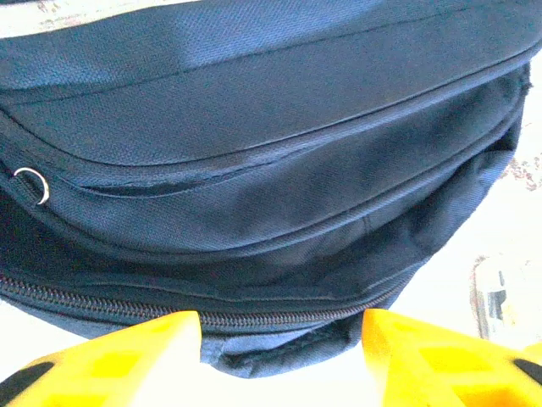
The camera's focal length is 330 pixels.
Input: In this picture, how far from the camera is the closed zipper at (254, 318)? Tell me briefly.
Output: About 0.12 m from the camera.
Input: I need to know which of pixel (434, 302) and pixel (478, 178) is farther from the camera. Answer in a sentence.
Output: The more distant is pixel (434, 302).
Input: the depth at pixel (489, 360)? Tell me briefly.
Output: 0.06 m.
Input: how far is the closed zipper at (254, 318) from pixel (489, 360) in real life
Tell me briefly.
Output: ~0.08 m
Input: What's the camera depth reading for pixel (116, 254)? Answer in a sentence.
Output: Its depth is about 0.12 m.
Input: pixel (158, 260) vs pixel (448, 140), which is further away
Tell me briefly.
Output: Probably pixel (448, 140).
